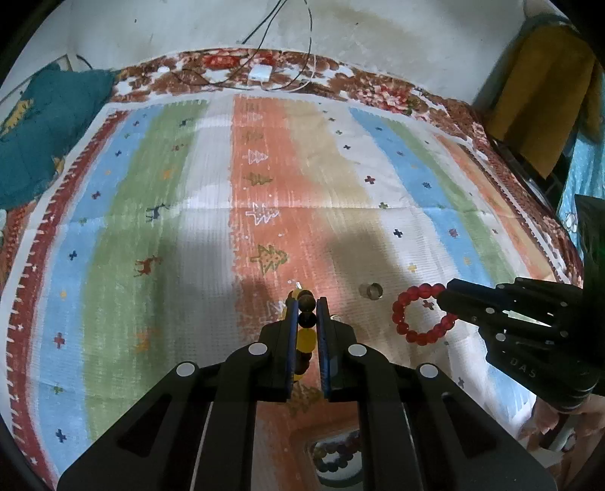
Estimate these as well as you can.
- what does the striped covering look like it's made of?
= woven fabric, maybe cotton
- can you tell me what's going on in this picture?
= a black gripper reaches over a colourful striped cloth with little trees and animals on it, with beaded bracelets around and another black gripper at the right holding a red one.
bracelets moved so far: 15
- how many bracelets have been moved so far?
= 15 bracelets
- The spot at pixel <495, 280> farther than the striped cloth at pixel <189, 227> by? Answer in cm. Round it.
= 8
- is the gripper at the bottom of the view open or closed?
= open just a little
